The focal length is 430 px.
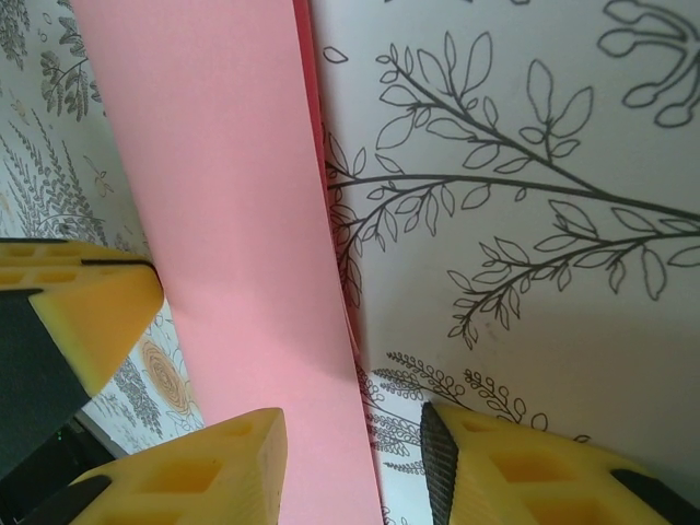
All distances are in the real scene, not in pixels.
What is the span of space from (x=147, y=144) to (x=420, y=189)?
90 millimetres

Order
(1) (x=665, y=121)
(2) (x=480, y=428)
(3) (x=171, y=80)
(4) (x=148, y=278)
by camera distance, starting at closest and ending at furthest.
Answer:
(1) (x=665, y=121) → (2) (x=480, y=428) → (3) (x=171, y=80) → (4) (x=148, y=278)

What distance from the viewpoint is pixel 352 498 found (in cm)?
12.5

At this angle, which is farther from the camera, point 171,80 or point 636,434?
point 171,80

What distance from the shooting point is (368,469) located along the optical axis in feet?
0.377

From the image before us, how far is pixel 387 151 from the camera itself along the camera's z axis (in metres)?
0.075

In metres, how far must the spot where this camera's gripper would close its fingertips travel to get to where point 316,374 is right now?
0.023

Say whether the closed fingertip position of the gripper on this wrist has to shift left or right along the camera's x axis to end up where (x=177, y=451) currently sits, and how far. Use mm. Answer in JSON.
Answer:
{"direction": "left", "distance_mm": 30}

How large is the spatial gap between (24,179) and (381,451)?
245mm

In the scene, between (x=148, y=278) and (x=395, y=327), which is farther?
(x=148, y=278)

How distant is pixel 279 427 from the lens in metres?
0.086

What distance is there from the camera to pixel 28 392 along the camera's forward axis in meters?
0.115

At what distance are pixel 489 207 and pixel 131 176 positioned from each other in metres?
0.120

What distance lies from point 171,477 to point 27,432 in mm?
80

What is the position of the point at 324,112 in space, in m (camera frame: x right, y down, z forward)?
(-0.006, -0.029, 0.081)

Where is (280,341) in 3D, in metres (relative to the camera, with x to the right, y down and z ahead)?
(-0.020, 0.022, 0.117)

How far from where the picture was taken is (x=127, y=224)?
16.3cm

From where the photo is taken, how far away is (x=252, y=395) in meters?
0.139

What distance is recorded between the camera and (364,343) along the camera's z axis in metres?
0.098

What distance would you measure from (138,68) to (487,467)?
124mm

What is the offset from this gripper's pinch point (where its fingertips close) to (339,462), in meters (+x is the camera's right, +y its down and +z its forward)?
(-0.005, 0.022, 0.028)

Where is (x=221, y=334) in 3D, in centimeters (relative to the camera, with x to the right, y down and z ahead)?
(-4.2, 2.3, 13.6)

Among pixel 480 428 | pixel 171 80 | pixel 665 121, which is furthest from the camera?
pixel 171 80

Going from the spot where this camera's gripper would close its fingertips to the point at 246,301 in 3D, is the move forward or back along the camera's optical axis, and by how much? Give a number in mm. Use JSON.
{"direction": "forward", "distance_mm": 27}

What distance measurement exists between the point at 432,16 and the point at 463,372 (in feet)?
0.201

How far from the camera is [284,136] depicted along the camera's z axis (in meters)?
0.088
